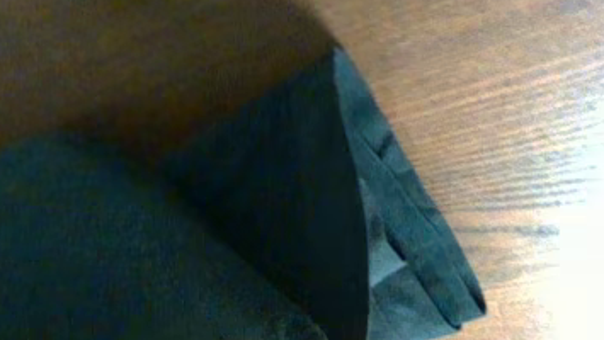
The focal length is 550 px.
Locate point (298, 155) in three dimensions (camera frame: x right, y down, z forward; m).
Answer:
(-0.001, -0.006, 0.221)

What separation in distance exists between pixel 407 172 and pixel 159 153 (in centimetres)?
11.1

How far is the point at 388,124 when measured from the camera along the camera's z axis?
21.9cm

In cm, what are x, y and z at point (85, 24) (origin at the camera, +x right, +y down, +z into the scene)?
(-9.0, -6.1, 23.3)

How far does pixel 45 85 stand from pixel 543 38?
0.685 ft

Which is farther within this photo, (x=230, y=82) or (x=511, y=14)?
(x=230, y=82)

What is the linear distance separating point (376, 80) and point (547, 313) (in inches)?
5.13

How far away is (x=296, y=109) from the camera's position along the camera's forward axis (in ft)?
0.723

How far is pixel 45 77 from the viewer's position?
248mm

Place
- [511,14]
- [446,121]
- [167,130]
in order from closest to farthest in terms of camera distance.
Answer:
[511,14] → [446,121] → [167,130]

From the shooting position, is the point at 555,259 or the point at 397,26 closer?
the point at 397,26

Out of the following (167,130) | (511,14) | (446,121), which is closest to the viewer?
(511,14)

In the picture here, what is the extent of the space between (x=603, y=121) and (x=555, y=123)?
0.054 feet

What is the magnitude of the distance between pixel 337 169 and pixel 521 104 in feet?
0.240

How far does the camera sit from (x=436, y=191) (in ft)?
0.751

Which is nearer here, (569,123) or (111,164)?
(569,123)

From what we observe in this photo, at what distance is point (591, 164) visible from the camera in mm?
210

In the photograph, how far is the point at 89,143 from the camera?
0.843 ft

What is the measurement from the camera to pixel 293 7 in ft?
0.689

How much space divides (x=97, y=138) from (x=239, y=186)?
7.4 centimetres

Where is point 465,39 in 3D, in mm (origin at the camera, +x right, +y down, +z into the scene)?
(60, -47, 201)

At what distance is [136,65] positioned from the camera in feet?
0.771

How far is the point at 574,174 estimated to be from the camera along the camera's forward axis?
0.698 ft
